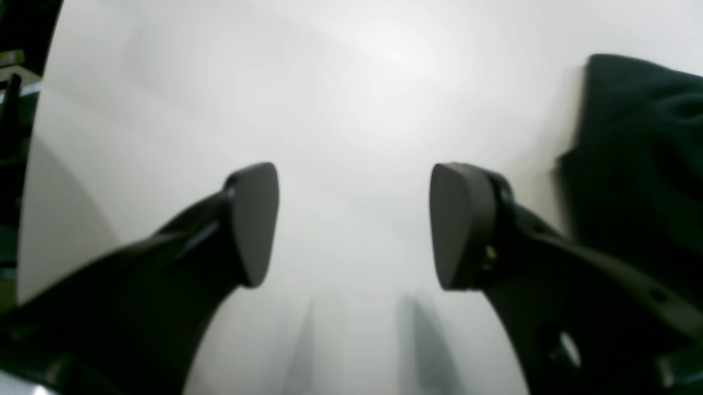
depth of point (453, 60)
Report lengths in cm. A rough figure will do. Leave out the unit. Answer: 20
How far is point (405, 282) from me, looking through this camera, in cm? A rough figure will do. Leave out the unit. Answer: 18
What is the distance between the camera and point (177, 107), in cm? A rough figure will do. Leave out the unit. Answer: 22
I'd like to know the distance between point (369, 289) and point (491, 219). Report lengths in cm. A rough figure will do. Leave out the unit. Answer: 12
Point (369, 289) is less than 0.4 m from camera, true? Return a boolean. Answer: True
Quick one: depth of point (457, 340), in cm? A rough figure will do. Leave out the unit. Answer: 17
